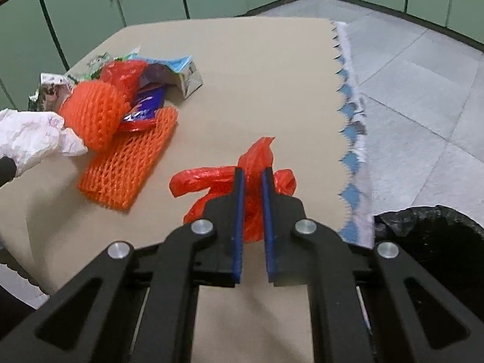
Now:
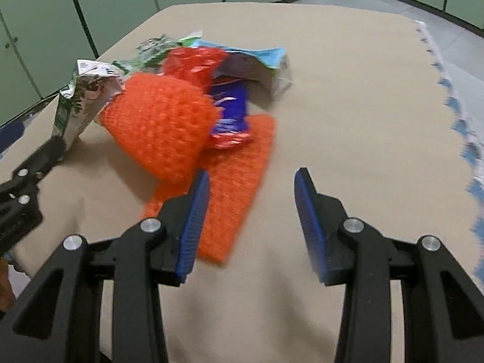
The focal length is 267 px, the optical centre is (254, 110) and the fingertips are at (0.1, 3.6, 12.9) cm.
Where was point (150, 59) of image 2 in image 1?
[94, 72]
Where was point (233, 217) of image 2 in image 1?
[135, 179]
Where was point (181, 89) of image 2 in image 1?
[103, 87]
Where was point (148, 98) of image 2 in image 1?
[83, 96]
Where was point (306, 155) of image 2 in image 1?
[203, 137]
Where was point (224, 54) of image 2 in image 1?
[145, 65]
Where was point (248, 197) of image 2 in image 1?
[148, 164]
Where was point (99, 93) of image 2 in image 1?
[56, 97]
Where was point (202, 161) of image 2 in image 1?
[120, 140]
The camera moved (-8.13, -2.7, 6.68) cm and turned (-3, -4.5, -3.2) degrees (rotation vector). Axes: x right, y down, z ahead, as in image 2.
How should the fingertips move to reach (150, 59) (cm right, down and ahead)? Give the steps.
In image 1: (94, 72)
Lens distortion: too large to triangulate
Depth ~ 26.8 cm
Right of the camera ~ -11.2 cm
Down from the camera ~ -5.5 cm
From the fingertips = (right, down, depth) - fingertips = (-11.2, -5.5, 26.8) - (0.1, 3.6, 12.9) = (-11.3, -9.1, 13.9) cm
Between the fingers? no
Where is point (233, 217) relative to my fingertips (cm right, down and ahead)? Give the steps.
In image 1: (135, 179)
Lens distortion: too large to triangulate
Depth ~ 16.5 cm
Right of the camera ~ -1.4 cm
Down from the camera ~ 7.1 cm
From the fingertips = (right, down, depth) - fingertips = (-1.4, 7.1, 16.5) - (0.1, 3.6, 12.9) = (-1.5, 3.5, 3.6) cm
Between the fingers? no
